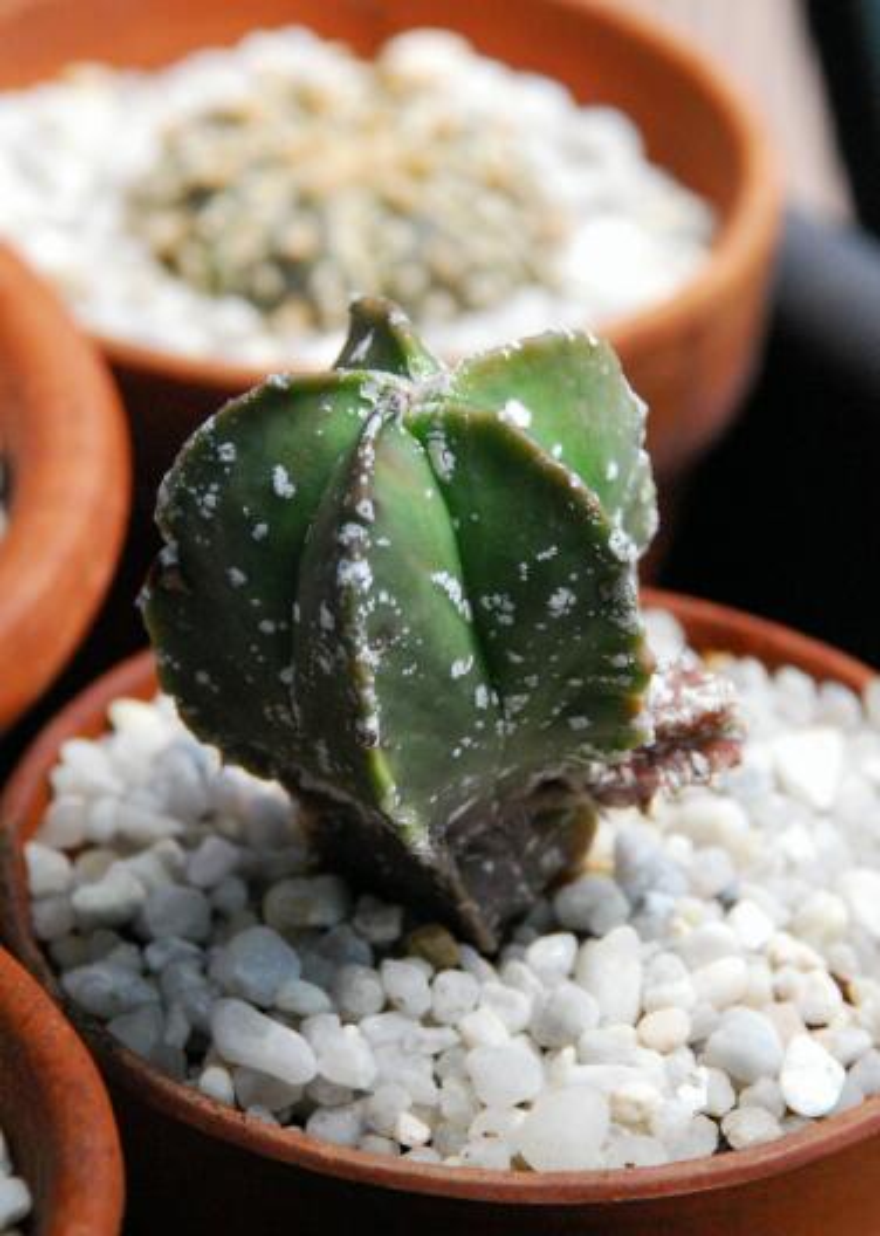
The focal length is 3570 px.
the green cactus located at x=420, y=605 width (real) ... 5.0 centimetres
